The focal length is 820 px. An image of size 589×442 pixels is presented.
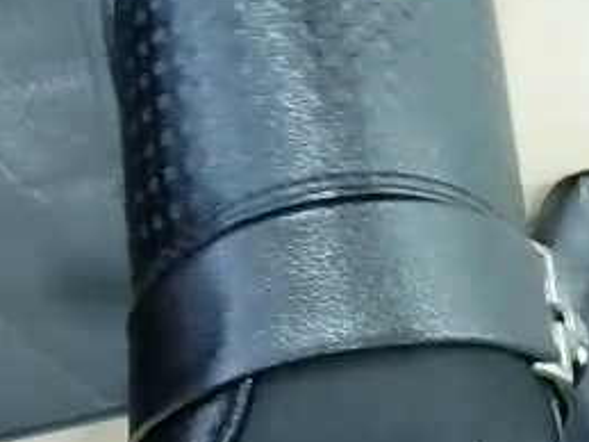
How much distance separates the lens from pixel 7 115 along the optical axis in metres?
0.235

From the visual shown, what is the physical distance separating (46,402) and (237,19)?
159mm

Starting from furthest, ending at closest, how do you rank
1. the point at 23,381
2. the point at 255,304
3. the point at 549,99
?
the point at 549,99 → the point at 23,381 → the point at 255,304

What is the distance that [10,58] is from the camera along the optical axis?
0.236m

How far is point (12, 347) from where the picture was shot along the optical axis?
0.773 feet

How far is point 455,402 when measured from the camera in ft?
0.331

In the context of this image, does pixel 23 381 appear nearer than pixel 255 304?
No

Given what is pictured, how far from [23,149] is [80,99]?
0.023 metres

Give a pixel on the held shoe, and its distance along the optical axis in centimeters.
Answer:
(326,176), 11.1 centimeters

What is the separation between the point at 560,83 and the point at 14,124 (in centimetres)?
25.0

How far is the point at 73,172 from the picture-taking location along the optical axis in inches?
9.45

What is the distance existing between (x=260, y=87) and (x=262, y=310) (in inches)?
1.30

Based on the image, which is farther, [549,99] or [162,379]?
[549,99]

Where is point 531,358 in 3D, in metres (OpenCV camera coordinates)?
(0.033, 0.018, 0.111)

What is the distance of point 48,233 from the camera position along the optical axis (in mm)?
238

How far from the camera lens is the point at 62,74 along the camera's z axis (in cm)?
23.9

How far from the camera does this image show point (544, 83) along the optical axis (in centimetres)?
36.9

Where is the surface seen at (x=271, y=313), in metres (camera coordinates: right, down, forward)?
(-0.003, 0.011, 0.103)
